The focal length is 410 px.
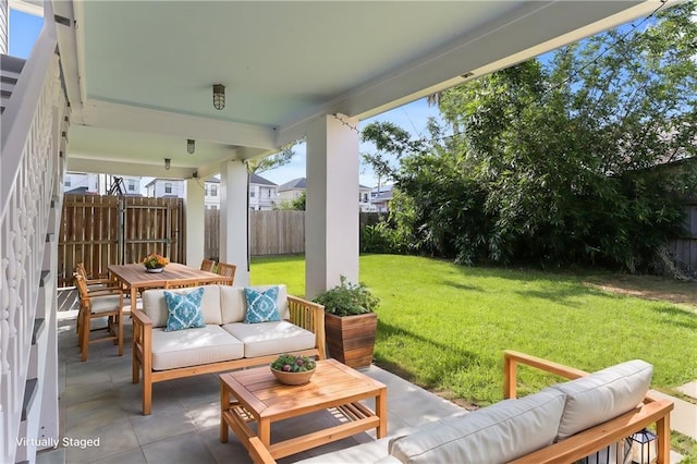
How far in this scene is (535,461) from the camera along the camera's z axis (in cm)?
143

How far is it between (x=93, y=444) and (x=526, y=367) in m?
3.68

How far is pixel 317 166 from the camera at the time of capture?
5004 millimetres

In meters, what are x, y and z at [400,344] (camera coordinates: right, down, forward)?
(0.61, 1.32, 4.80)

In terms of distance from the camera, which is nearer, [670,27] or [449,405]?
[449,405]

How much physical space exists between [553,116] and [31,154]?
839cm

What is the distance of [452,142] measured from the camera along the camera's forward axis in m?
12.1

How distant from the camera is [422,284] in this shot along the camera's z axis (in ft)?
26.1

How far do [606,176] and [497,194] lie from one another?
2.09m

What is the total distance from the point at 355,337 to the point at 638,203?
6424 millimetres

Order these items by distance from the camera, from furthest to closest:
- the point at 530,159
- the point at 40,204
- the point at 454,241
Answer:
the point at 454,241, the point at 530,159, the point at 40,204

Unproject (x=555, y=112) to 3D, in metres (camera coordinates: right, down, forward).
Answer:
(4.03, -2.32, 7.96)

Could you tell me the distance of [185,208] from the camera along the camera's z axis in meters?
10.5

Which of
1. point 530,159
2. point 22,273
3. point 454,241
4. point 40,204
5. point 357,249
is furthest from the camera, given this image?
point 454,241

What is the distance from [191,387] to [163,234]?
7697 mm

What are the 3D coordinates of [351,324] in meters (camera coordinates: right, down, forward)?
(0.03, 0.92, 4.09)

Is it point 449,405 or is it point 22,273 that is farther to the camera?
point 449,405

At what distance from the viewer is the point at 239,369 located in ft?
12.7

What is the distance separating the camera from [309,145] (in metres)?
5.20

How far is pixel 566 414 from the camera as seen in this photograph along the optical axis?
160cm

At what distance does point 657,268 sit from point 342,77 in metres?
7.08

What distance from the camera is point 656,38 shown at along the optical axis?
7.35 metres
